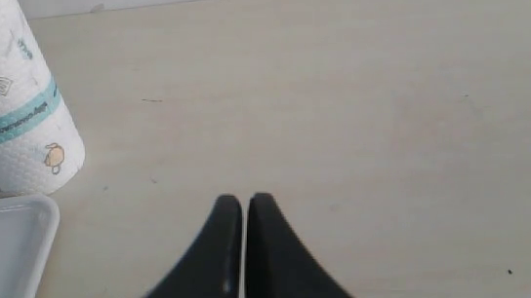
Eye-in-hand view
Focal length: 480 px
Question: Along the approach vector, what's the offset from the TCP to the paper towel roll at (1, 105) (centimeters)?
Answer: Estimated 22.0 centimeters.

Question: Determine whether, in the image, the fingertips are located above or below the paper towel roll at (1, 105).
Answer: In the image, the fingertips are below the paper towel roll at (1, 105).

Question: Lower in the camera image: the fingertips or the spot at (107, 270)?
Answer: In the camera image, the spot at (107, 270) appears lower than the fingertips.

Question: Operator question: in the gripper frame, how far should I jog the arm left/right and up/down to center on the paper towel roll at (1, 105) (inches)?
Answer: The sideways and vertical offset from the gripper's axis to the paper towel roll at (1, 105) is 6.7 inches left and 2.0 inches down.

